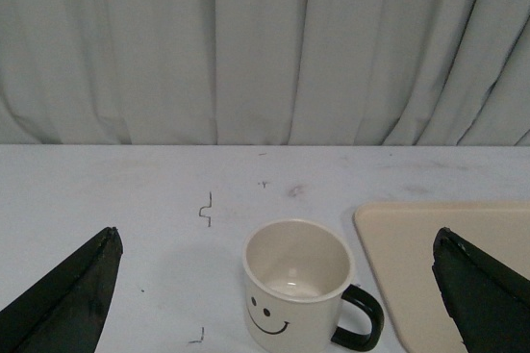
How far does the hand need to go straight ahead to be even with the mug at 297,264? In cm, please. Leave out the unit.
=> 20.2
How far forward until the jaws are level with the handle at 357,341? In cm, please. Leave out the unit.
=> 12.5
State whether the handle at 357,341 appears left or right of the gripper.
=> right
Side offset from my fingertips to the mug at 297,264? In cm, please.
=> right by 5.6
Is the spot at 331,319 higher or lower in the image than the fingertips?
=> lower
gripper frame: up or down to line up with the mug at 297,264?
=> down
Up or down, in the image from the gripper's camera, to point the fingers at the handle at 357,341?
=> down
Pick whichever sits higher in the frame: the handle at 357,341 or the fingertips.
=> the fingertips
